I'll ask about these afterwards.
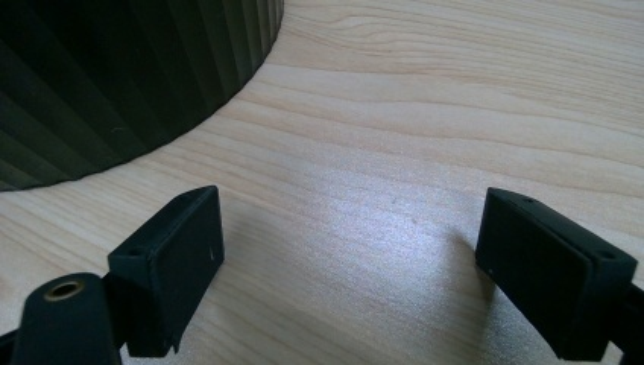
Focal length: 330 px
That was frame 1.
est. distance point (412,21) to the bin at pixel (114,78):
127 mm
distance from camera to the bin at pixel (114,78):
90 mm
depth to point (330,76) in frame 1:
137 mm
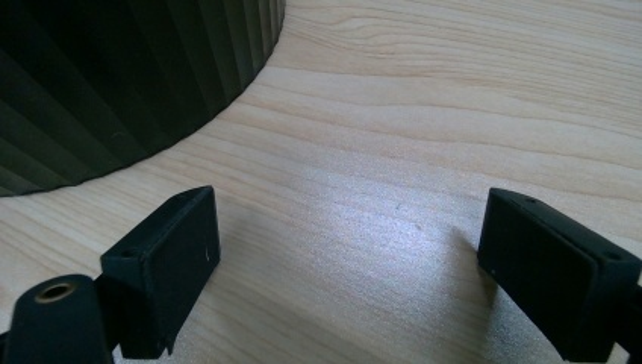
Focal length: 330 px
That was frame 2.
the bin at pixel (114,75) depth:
87 mm
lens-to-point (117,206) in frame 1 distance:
108 mm
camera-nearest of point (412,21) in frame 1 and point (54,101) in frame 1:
Point (54,101) in frame 1
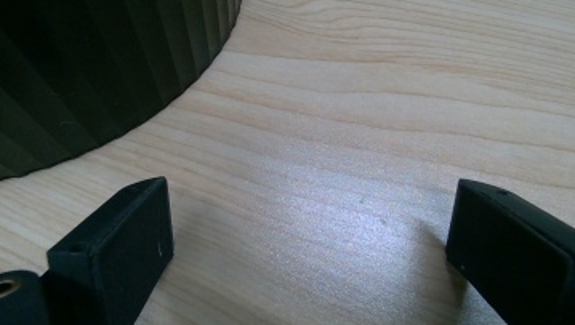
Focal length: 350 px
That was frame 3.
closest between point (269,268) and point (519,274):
Point (519,274)
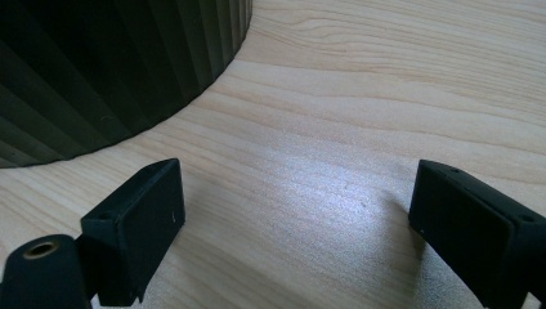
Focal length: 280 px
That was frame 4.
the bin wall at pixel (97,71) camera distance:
85 mm
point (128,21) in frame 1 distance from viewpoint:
83 mm
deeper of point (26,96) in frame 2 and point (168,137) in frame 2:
Point (168,137) in frame 2
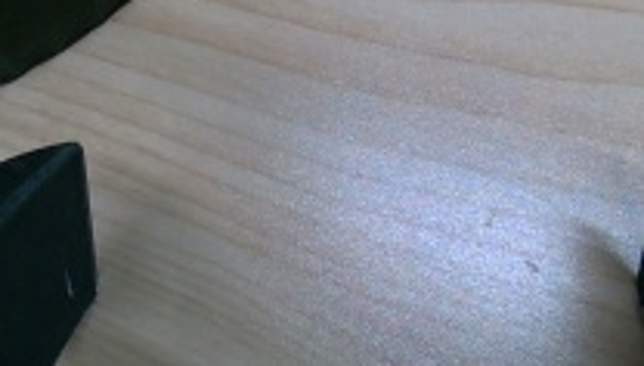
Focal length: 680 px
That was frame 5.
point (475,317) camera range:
100 mm
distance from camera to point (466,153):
110 mm
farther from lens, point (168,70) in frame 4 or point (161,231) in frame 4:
Point (168,70) in frame 4
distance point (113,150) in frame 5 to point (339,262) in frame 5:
41 mm
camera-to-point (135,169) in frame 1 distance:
115 mm
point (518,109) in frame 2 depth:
128 mm
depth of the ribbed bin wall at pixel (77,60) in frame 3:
89 mm
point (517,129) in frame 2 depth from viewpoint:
124 mm
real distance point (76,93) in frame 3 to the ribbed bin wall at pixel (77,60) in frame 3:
11 mm
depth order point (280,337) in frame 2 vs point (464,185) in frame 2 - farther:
Point (464,185) in frame 2
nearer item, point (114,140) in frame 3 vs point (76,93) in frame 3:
Point (76,93) in frame 3
